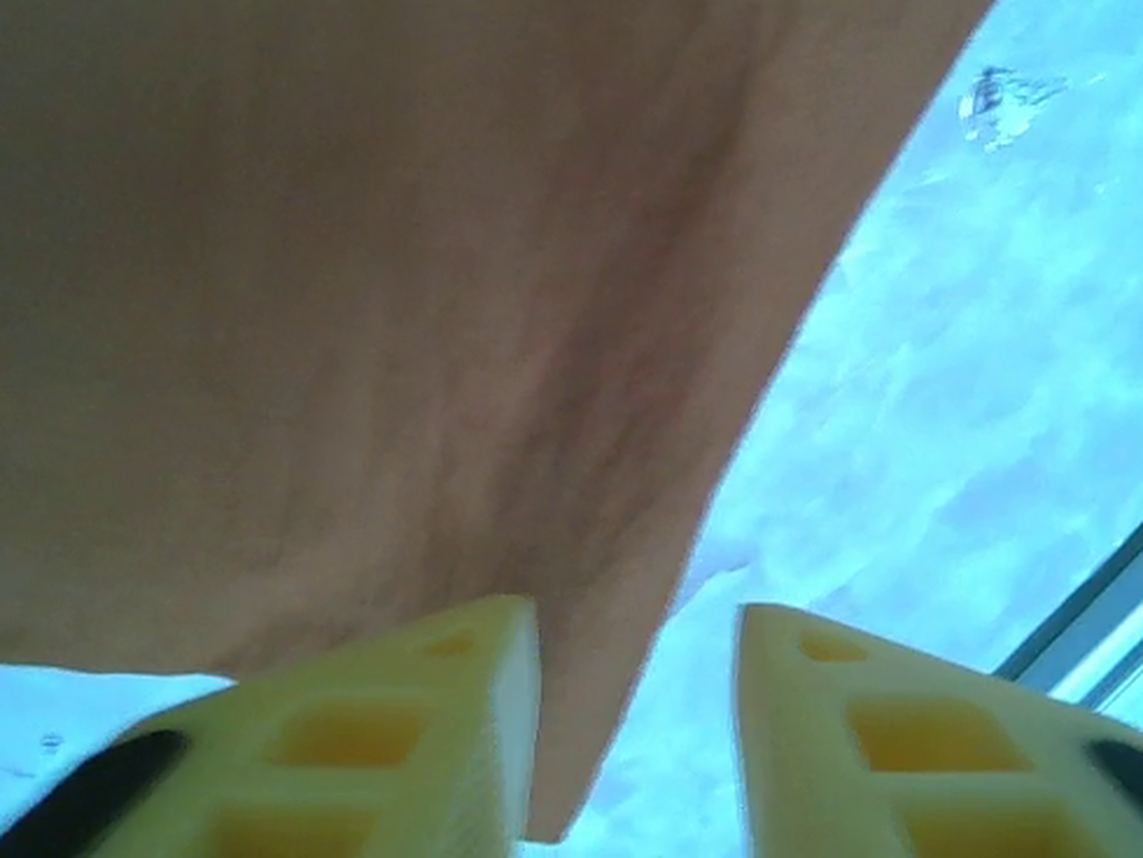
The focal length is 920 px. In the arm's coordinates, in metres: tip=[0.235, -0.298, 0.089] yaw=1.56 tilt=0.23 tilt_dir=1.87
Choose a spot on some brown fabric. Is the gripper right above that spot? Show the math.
Brown fabric: pixel (404, 120)
Where the gripper would land: (545, 349)
Offset right in the image ≈ -0.020 m
Offset up in the image ≈ 0.042 m
Image right, in the arm's axes = (cos(yaw), sin(yaw)) = (cos(1.56), sin(1.56)) = (0.011, 1.000)
Image up, in the arm's axes = (-sin(yaw), cos(yaw)) = (-1.000, 0.011)
Move = offset right × image right + offset up × image up = -0.020 × (0.011, 1.000) + 0.042 × (-1.000, 0.011) = (-0.042, -0.020) m
New position = tip + move = (0.235, -0.298) + (-0.042, -0.020) = (0.193, -0.318) m
Length of the move = √((-0.042)² + (-0.020)²) = 0.047 m
Lined up (within 0.02 m)? 0.047 ≥ 0.02, so no
